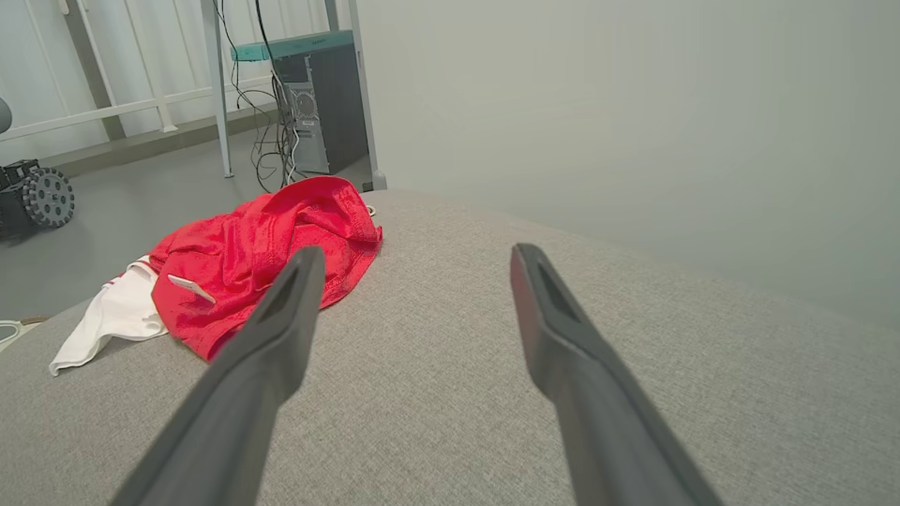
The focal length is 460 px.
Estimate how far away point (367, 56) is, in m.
0.945
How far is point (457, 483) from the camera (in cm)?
21.7
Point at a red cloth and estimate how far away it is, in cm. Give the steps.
Location: (226, 252)
Edges: (157, 310), (367, 215)
Size in pixels = √((367 - 157)² + (310 - 215)²) = 230 px
Physical size ≈ 18.3 cm
Depth = focal length · physical size / size in pixels = 460 · 18.3 / 230 = 36.6 cm
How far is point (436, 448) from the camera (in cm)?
23.6
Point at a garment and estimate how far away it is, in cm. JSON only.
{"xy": [122, 313], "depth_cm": 36.8}
